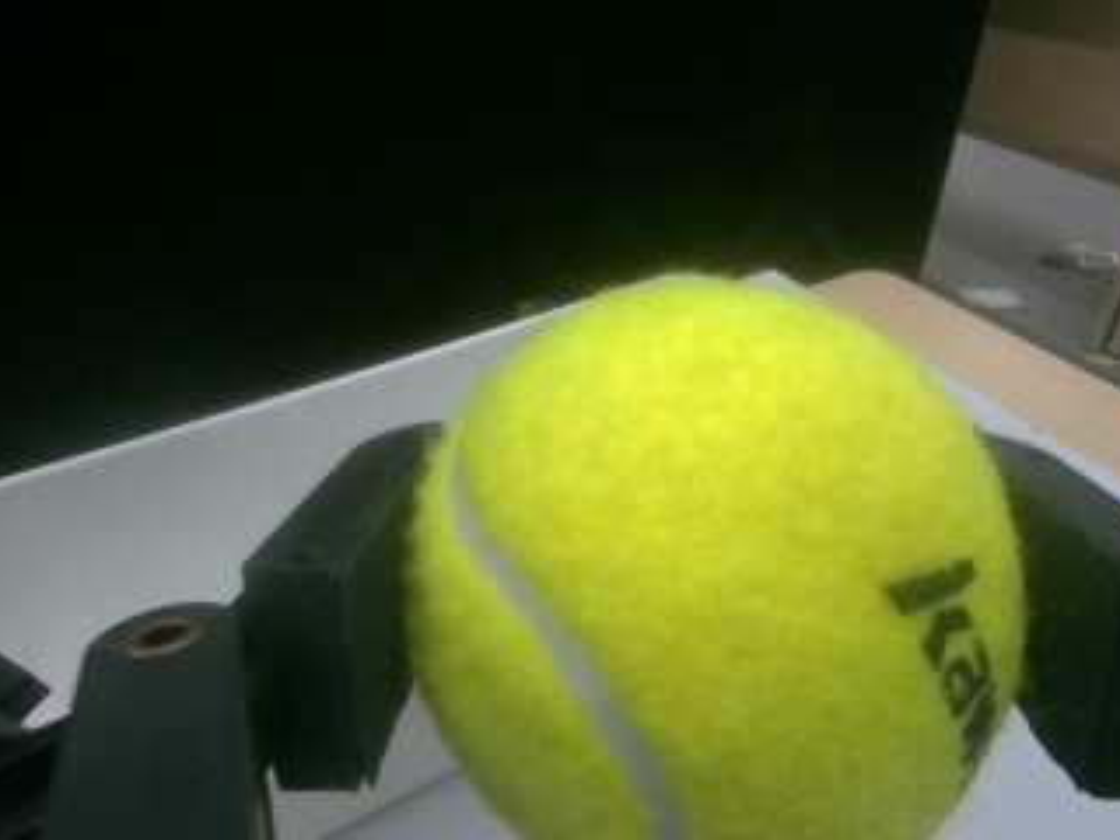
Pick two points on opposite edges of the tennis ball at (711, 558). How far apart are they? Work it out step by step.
Physical span ≈ 5.8 cm
Edge pixels: (414, 558), (1016, 558)
Span in the image = 1016 - 414 = 602 px
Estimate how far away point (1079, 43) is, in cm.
147.4
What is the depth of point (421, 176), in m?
1.101
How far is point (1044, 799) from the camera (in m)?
0.229
